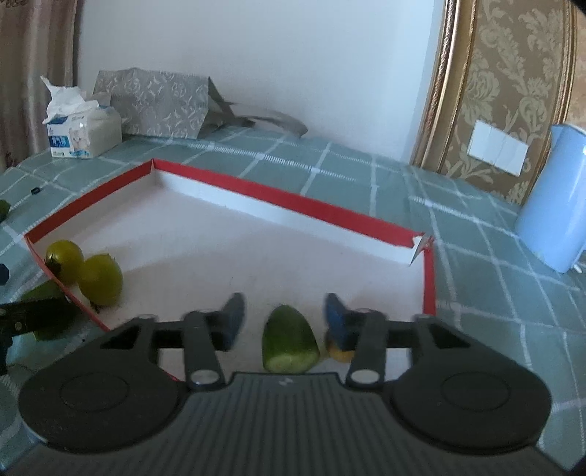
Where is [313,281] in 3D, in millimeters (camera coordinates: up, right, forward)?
(-39, 23, 215)

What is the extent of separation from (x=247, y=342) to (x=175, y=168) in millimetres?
221

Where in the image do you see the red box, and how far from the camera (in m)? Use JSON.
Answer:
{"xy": [293, 207], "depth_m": 0.265}

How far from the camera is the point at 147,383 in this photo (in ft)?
0.161

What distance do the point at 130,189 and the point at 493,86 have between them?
728 mm

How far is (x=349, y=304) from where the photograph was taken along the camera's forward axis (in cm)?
19.9

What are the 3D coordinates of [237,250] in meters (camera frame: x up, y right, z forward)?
(-0.016, -0.041, 0.233)

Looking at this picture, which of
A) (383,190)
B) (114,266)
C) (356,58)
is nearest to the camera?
(114,266)

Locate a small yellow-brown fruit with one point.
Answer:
(339, 353)

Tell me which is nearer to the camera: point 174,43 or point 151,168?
point 151,168

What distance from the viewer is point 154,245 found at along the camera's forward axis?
0.223 m

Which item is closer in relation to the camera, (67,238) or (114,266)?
(114,266)

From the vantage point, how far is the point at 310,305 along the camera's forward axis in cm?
19.5

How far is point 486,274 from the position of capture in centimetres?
25.3

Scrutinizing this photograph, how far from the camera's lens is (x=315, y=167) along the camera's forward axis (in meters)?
0.413

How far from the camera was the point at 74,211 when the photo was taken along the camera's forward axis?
209 millimetres

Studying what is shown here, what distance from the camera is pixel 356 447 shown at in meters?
0.036

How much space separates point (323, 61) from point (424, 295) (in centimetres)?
63.2

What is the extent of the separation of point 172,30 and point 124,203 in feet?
2.281
